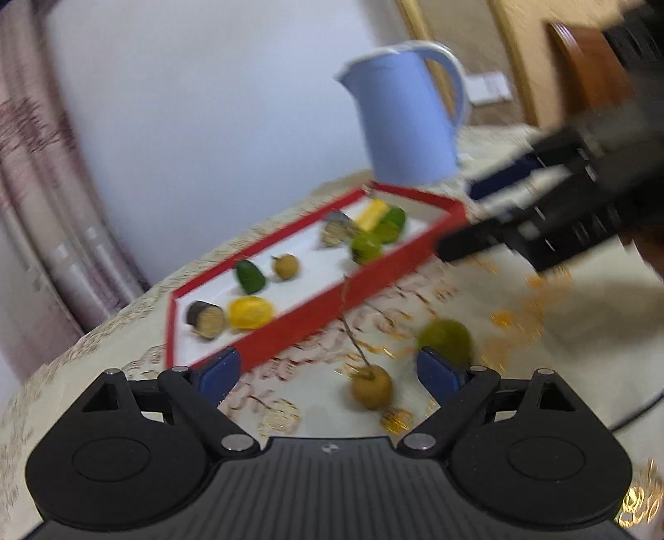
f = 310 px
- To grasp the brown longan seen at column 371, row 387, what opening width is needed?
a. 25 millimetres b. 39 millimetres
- a
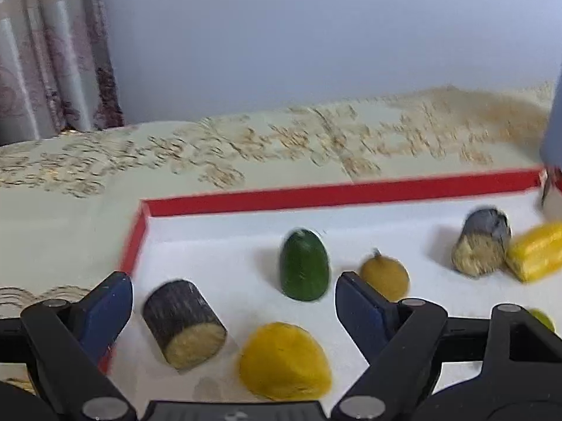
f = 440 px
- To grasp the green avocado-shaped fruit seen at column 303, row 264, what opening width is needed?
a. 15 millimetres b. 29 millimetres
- b
